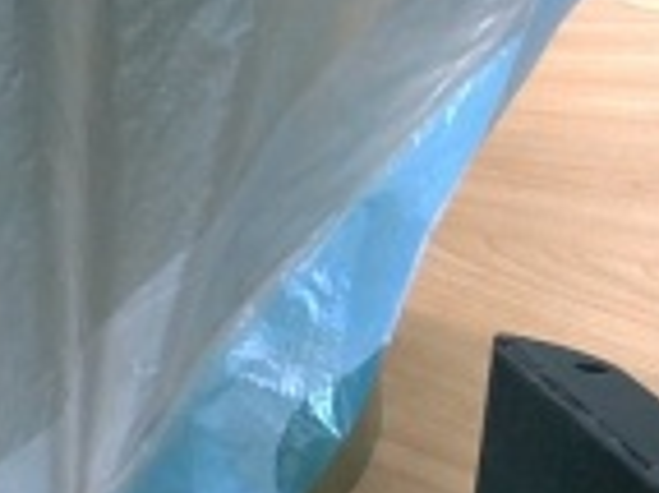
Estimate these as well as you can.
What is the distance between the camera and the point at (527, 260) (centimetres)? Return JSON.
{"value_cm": 33}
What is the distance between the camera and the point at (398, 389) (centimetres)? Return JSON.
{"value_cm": 28}
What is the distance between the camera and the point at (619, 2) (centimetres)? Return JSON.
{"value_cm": 55}
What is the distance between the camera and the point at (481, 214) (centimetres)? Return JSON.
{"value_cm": 37}
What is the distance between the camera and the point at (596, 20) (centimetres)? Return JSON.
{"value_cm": 53}
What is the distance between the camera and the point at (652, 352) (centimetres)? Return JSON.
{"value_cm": 28}
